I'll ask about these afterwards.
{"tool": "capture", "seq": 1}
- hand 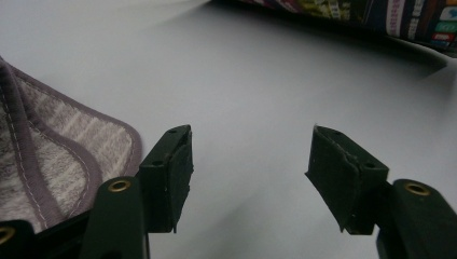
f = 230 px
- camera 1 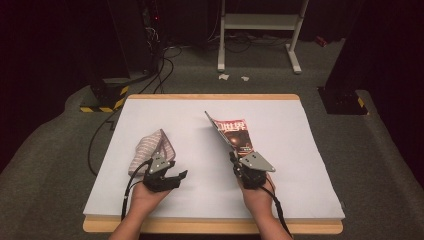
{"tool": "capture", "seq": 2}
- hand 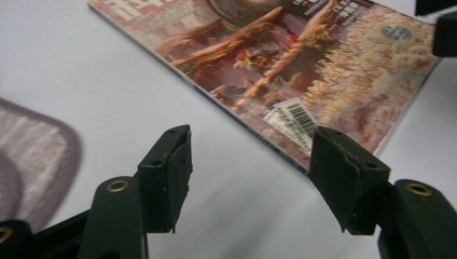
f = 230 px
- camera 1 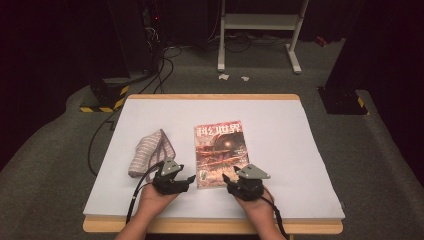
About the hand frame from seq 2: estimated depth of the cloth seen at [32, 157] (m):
0.122
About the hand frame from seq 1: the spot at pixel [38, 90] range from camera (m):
0.160
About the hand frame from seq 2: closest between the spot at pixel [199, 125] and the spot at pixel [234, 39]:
spot at pixel [199, 125]
